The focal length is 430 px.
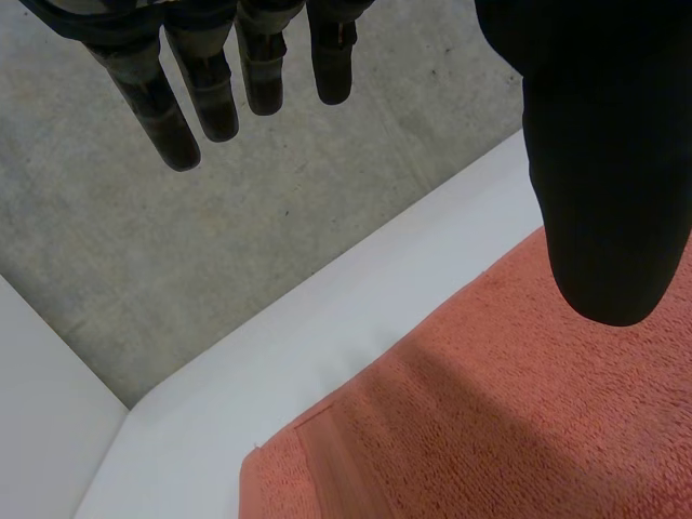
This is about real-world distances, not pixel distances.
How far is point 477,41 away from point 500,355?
0.569 m

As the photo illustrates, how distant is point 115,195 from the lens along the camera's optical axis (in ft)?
1.882

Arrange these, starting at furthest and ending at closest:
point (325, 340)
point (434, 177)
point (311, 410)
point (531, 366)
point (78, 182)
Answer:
1. point (434, 177)
2. point (78, 182)
3. point (325, 340)
4. point (311, 410)
5. point (531, 366)

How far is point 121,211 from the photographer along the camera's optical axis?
22.78 inches

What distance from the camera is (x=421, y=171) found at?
665 millimetres

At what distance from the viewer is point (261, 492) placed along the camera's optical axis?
0.885 ft

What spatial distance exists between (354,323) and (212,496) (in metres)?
0.185

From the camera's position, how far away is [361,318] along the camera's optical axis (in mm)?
410

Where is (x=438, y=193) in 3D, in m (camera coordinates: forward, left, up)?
(0.641, -0.138, 0.106)

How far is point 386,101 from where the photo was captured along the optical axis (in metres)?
0.634

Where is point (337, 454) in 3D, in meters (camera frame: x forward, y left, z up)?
(0.262, 0.006, -0.119)

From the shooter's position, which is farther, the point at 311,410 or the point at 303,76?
the point at 303,76

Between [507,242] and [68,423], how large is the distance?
0.516 meters

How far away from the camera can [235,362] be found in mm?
512

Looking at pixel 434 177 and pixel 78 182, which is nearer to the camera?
pixel 78 182

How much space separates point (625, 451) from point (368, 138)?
544 mm

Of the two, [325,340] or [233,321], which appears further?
[233,321]

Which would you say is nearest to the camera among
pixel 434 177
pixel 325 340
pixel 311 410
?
pixel 311 410

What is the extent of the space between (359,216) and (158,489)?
437mm

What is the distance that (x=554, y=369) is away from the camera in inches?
8.86

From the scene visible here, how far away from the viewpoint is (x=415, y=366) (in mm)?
294

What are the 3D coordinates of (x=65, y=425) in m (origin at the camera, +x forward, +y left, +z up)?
(0.476, 0.319, -0.184)

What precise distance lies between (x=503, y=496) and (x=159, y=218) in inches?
21.68
